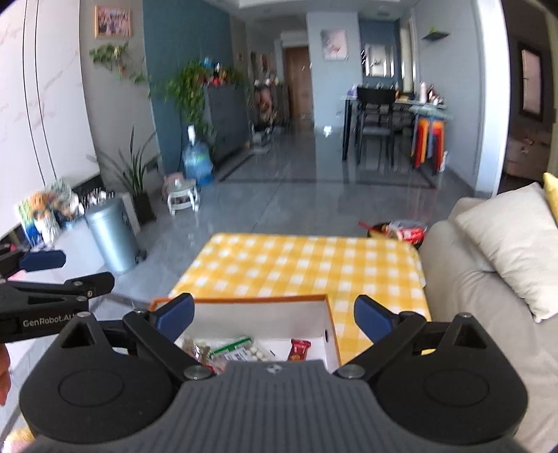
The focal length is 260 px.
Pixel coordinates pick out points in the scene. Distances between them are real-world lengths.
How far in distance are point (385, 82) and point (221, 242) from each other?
183.16 inches

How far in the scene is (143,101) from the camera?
6.115 ft

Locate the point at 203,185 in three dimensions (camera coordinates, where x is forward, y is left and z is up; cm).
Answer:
(240.5, 68.7, 48.3)

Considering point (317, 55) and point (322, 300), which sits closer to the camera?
point (322, 300)

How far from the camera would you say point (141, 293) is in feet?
3.82

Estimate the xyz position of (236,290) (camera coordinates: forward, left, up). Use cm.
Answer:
(57.9, 8.8, -12.3)

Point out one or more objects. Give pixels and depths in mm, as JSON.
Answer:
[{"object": "glossy grey floor", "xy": [296, 185], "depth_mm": 2235}, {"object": "yellow-and-white checked cloth", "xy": [296, 265], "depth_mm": 639}, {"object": "red wrapped bar", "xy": [299, 349], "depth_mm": 415}, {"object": "distant dining table", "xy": [394, 101], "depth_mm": 2232}, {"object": "beige sofa", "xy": [463, 278], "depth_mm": 566}, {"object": "green-and-white packet", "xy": [232, 346], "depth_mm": 416}]

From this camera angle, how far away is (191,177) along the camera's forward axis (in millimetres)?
2346

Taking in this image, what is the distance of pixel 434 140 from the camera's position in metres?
2.13

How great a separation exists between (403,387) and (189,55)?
3222 millimetres

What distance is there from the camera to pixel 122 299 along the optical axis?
113.1cm

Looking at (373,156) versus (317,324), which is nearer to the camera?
(317,324)

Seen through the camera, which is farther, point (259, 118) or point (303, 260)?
point (259, 118)

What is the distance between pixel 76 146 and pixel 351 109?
2.81 metres

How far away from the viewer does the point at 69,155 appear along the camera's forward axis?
1250 mm

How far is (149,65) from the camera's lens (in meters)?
1.79

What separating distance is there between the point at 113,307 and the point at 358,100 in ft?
9.06

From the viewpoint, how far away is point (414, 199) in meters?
1.88
